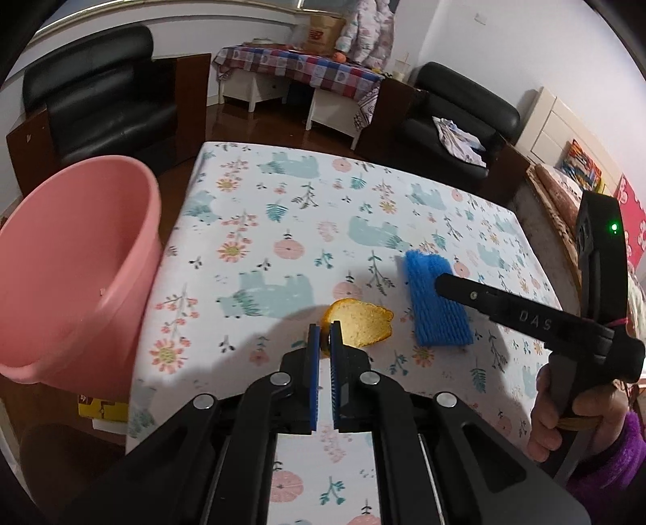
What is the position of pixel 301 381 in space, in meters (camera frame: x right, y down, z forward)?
(-0.008, 0.041, 0.082)

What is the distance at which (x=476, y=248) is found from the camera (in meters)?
0.271

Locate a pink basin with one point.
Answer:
(73,275)

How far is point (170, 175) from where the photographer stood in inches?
36.96

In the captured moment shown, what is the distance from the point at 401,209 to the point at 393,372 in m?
0.186

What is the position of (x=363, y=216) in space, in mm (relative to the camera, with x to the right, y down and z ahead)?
(39, -50, 245)

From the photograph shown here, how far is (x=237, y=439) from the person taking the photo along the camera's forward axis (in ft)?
0.166

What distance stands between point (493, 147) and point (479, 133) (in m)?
0.199

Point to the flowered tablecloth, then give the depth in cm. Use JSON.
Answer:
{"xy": [263, 242], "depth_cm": 19.3}

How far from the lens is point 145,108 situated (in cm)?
66.9

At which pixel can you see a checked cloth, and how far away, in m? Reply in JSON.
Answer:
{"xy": [299, 69], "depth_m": 1.190}

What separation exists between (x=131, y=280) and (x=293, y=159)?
215mm

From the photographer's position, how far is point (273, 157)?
0.845ft

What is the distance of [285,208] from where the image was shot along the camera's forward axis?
223mm

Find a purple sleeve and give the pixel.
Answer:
(611, 459)

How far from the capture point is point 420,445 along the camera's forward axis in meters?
0.048

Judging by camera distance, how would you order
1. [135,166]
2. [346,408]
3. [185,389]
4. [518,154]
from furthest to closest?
[518,154] > [135,166] > [185,389] > [346,408]

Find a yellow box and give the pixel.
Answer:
[103,408]

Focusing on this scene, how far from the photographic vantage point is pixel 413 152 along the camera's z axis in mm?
1192

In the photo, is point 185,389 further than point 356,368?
Yes

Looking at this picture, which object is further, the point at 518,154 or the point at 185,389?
the point at 518,154

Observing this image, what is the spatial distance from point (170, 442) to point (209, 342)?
92 millimetres

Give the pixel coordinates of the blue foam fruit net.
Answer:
(434, 303)
